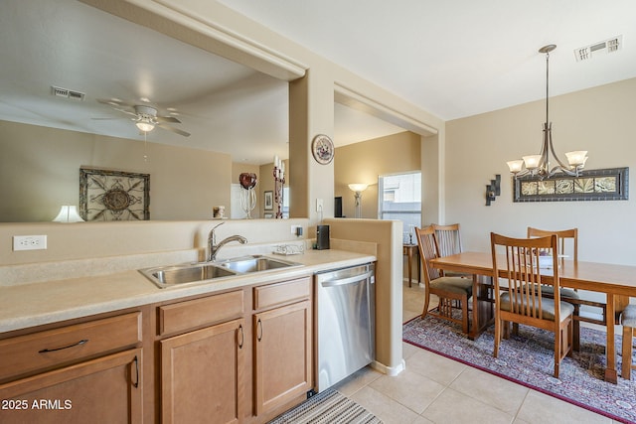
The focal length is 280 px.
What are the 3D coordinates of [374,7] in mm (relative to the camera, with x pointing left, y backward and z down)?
(-412, -2068, -1504)

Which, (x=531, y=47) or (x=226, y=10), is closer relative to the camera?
(x=226, y=10)

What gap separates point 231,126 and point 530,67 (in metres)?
4.05

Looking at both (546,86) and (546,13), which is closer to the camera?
(546,13)

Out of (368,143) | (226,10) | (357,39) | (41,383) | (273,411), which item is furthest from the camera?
(368,143)

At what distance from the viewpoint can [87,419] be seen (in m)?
1.10

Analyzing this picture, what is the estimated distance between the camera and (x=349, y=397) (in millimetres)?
1918

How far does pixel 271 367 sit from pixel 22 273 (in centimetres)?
137

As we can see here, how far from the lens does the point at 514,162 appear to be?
2949mm

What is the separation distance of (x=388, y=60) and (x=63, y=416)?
329cm

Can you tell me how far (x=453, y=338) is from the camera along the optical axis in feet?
9.12

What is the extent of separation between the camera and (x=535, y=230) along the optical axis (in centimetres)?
316

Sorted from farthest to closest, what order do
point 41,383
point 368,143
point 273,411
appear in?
point 368,143 > point 273,411 > point 41,383

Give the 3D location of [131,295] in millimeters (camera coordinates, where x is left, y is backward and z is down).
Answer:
(803, -1214, 360)

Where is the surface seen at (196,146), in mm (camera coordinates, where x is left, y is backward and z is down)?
(2624, -6070, -1414)

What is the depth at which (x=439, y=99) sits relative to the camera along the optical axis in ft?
12.3

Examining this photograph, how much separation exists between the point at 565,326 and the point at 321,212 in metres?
2.20

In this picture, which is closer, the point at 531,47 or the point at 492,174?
the point at 531,47

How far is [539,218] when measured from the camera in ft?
12.1

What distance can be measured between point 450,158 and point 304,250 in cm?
328

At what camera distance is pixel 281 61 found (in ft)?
7.82

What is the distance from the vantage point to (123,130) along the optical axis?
16.1 feet

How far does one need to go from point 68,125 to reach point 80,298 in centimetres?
501
